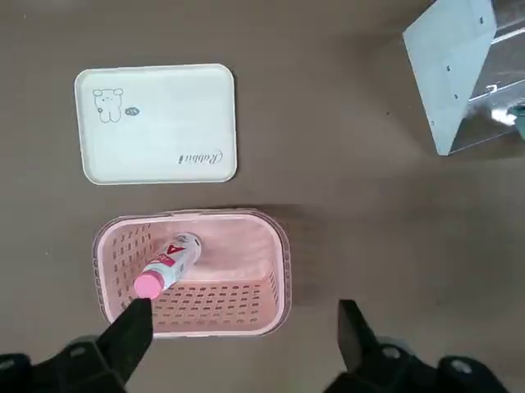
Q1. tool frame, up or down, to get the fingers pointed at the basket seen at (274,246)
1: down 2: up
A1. 1: down

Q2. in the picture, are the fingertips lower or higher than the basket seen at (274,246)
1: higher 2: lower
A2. 2: lower

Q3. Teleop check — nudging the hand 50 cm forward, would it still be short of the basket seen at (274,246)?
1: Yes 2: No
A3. 2: No

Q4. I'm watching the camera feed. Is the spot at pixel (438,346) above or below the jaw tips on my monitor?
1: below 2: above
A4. 1: below

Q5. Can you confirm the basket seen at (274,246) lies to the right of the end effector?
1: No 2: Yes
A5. 2: Yes

